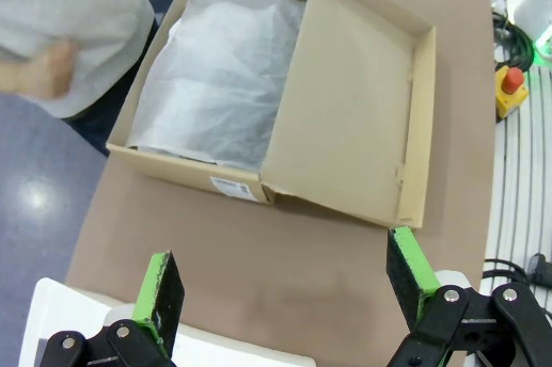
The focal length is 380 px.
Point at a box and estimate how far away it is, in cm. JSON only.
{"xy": [350, 144], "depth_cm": 51.4}
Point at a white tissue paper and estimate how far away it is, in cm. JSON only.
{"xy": [215, 84], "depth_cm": 53.4}
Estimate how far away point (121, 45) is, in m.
0.719
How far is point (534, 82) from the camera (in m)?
0.687
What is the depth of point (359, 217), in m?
0.481
